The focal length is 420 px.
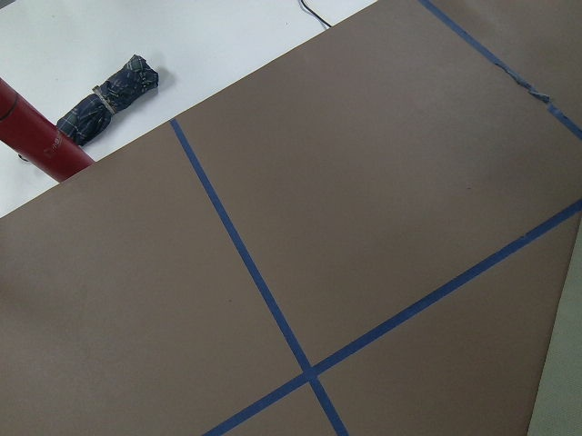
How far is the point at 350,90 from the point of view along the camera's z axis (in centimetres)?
57.1

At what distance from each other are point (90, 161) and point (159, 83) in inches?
8.02

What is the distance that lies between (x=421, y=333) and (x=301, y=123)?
0.999ft

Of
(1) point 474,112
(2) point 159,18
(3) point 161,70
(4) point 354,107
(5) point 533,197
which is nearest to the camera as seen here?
(5) point 533,197

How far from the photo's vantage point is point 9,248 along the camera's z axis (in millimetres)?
571

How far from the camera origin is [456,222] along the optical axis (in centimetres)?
46.9

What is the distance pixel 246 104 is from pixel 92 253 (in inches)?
11.32

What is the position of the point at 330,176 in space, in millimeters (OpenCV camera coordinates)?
(48, -54, 523)

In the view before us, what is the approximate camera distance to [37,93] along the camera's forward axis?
33.29 inches

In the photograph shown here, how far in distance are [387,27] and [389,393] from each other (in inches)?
19.15

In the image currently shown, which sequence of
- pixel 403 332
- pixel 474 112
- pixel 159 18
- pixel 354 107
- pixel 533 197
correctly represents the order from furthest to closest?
pixel 159 18, pixel 354 107, pixel 474 112, pixel 533 197, pixel 403 332

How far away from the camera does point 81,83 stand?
832mm

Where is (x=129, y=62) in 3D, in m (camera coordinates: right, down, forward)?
(-0.290, -0.284, 0.757)

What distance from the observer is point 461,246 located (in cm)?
45.6

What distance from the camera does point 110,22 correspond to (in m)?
0.89

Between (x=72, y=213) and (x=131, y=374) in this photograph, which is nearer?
(x=131, y=374)

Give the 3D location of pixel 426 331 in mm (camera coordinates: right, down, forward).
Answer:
(136, 112, 428)

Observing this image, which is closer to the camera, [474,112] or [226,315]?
[226,315]

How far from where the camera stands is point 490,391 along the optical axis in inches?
15.58

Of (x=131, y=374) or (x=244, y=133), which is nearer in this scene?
(x=131, y=374)

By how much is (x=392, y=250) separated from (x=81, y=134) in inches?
22.89

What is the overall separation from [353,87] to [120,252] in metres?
0.37

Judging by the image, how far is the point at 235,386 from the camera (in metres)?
0.44
